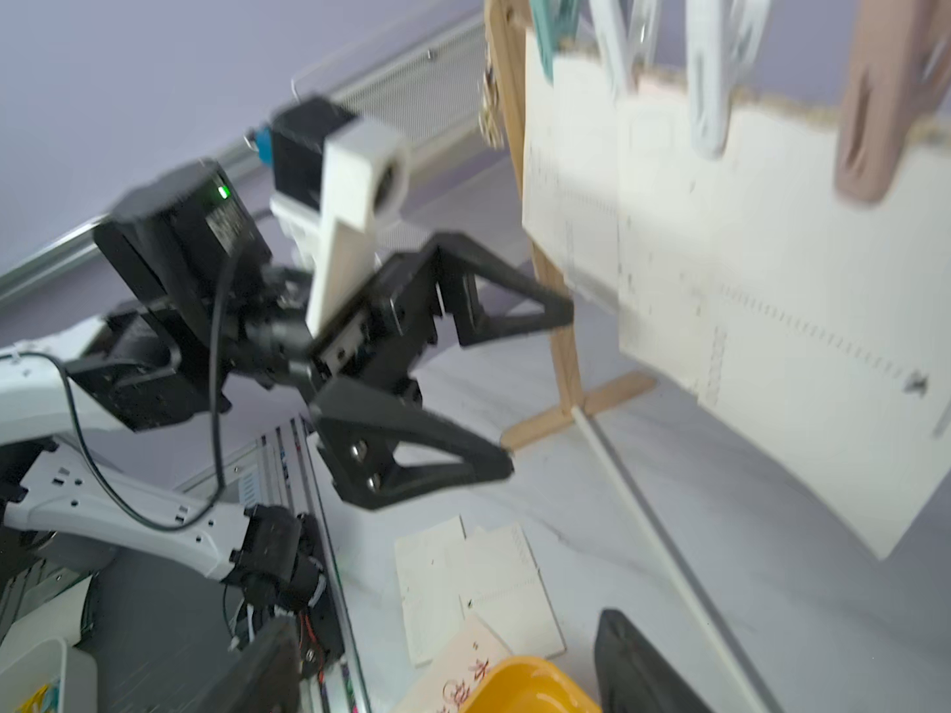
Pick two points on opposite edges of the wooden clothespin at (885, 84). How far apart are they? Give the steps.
Physical span ≈ 2.5 cm
Edges: (848, 68), (937, 107)
Span in pixels = √((937 - 848)² + (107 - 68)²) = 97 px
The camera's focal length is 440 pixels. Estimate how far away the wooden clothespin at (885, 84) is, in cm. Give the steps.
Distance from the camera = focal length · physical span / span in pixels = 440 · 2.5 / 97 = 11.3 cm
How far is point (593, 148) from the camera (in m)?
0.257
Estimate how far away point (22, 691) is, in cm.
58.2
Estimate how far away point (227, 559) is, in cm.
45.7
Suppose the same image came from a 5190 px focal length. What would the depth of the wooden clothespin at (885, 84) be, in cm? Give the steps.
Distance from the camera = focal length · physical span / span in pixels = 5190 · 2.5 / 97 = 133.8 cm
